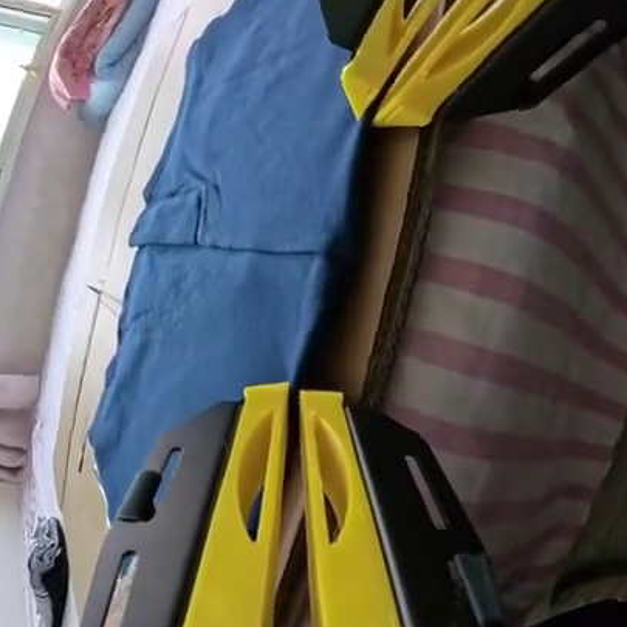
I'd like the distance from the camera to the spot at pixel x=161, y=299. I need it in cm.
Roughly 53.1 centimetres.
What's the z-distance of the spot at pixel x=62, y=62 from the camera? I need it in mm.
I'd say 2250 millimetres.
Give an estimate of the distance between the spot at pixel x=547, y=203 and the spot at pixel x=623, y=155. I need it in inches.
Just about 6.5 inches.
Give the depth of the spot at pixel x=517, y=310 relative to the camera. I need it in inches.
Maybe 11.5 inches.
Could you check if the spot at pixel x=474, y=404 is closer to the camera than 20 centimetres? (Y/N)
N.
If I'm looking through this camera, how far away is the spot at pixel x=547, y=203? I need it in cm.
About 29.5 centimetres from the camera.
